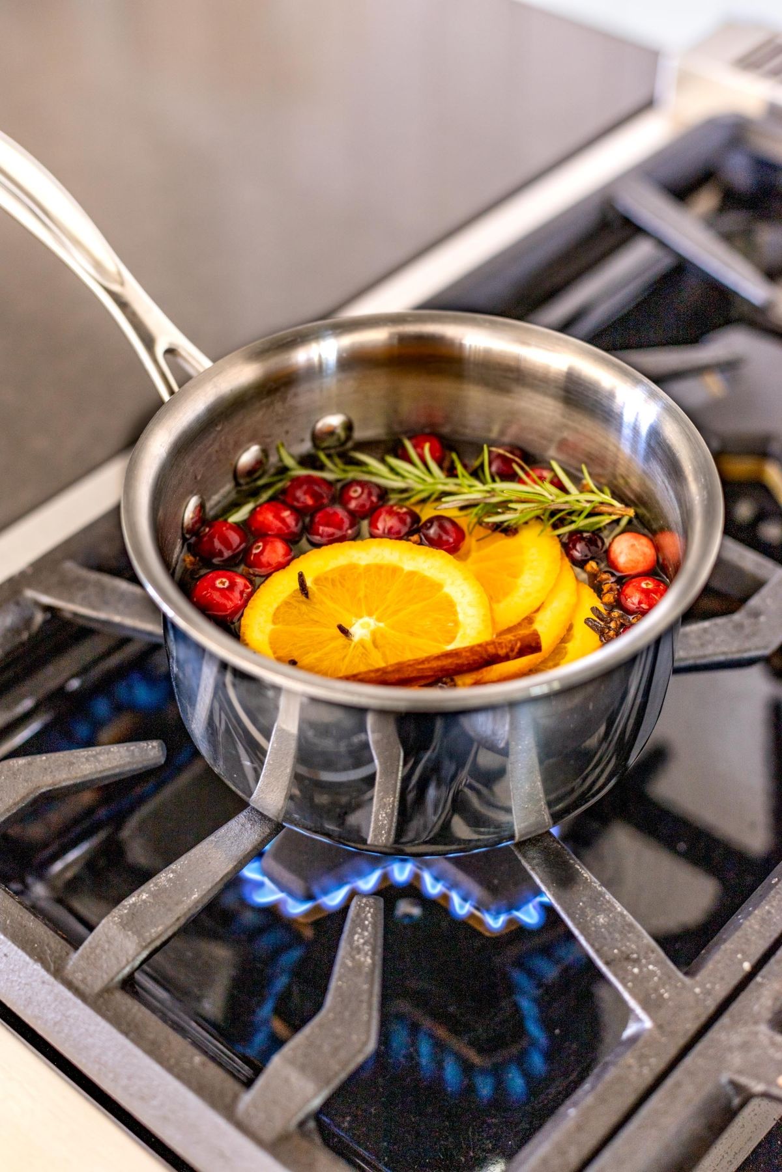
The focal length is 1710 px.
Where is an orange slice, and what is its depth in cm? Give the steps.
Position in the image: (366, 606)
Opposite edges: (242, 620), (485, 597)
Span in pixels = √((485 − 242)² + (620 − 597)²) = 244 px
True span ≈ 7.6 cm
Depth = focal length × true span ÷ span in pixels = 1710 × 7.6 ÷ 244 = 53.3 cm
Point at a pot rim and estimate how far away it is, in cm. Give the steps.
Position in the image: (399, 695)
Opposite edges: (122, 517), (717, 550)
Span in pixels = √((717 − 122)² + (550 − 517)²) = 596 px
True span ≈ 16.8 cm
Depth = focal length × true span ÷ span in pixels = 1710 × 16.8 ÷ 596 = 48.2 cm
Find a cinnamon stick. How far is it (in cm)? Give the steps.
Position in the image: (453, 661)
Opposite edges: (345, 678), (539, 640)
Span in pixels = √((539 − 345)² + (678 − 640)²) = 198 px
True span ≈ 5.9 cm
Depth = focal length × true span ÷ span in pixels = 1710 × 5.9 ÷ 198 = 51.0 cm
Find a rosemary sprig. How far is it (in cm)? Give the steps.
Position in the image: (461, 489)
Opposite edges: (268, 474), (633, 510)
Span in pixels = √((633 − 268)² + (510 − 474)²) = 367 px
True span ≈ 12.5 cm
Depth = focal length × true span ÷ span in pixels = 1710 × 12.5 ÷ 367 = 58.2 cm
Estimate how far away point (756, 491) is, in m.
0.672
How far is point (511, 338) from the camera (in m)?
0.578
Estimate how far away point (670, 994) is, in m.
0.499
